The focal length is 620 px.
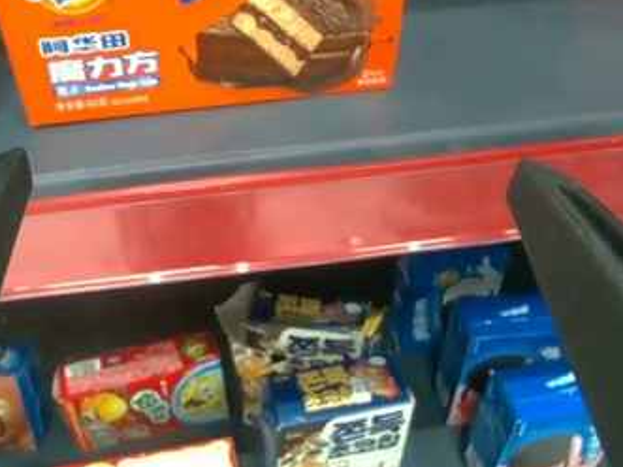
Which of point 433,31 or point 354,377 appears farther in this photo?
point 354,377

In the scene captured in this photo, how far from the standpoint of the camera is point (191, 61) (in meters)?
0.268

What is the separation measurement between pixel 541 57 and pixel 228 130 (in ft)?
0.559

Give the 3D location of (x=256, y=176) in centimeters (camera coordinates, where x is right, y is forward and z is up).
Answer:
(-2.3, 24.9, 2.3)

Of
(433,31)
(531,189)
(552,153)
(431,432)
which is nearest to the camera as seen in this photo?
(531,189)

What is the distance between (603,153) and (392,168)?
0.092 metres

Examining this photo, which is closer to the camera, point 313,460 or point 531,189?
point 531,189

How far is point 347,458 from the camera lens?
0.517 meters

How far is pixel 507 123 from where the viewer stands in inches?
11.11

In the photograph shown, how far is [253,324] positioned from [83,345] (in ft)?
0.642

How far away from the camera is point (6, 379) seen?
54.5 centimetres

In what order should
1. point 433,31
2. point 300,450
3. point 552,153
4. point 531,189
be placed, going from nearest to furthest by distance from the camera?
point 531,189
point 552,153
point 433,31
point 300,450

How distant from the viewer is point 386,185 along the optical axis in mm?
260

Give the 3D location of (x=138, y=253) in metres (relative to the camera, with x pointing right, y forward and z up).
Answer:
(-0.073, 0.251, -0.008)

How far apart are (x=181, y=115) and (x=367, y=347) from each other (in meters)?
0.324

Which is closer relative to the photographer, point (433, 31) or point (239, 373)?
point (433, 31)

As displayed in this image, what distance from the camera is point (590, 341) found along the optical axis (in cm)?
10.7

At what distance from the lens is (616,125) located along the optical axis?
0.292 metres

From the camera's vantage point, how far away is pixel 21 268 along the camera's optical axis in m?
0.242

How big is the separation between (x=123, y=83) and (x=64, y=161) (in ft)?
0.148

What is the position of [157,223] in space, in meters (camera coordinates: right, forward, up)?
(-0.064, 0.245, 0.004)

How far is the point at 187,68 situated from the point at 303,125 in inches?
2.30

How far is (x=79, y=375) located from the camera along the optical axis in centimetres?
56.3
